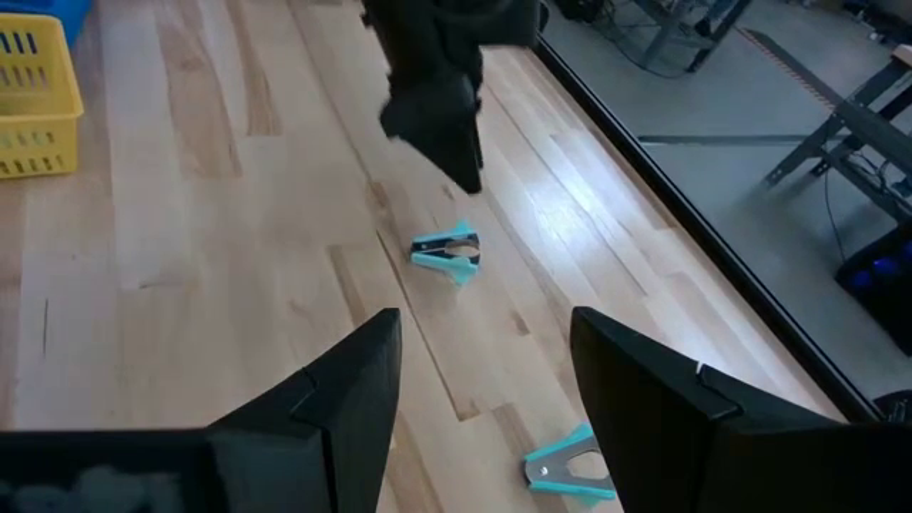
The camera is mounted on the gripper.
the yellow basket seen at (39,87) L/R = left
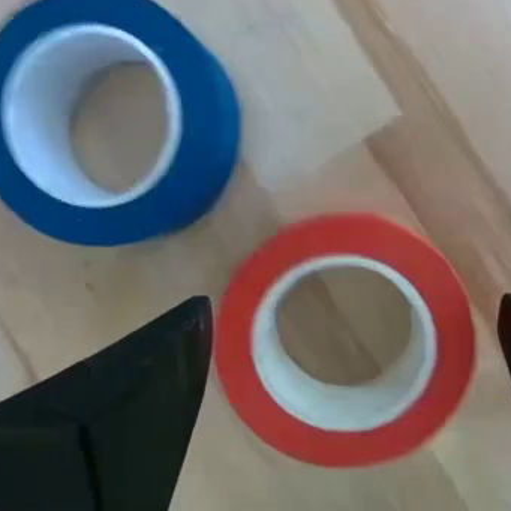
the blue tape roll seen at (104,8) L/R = left
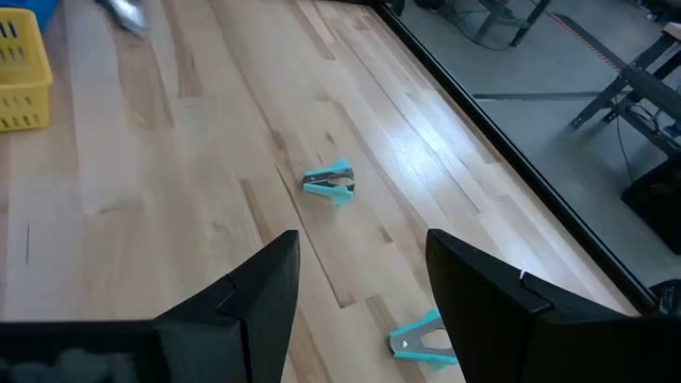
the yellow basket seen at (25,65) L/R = left
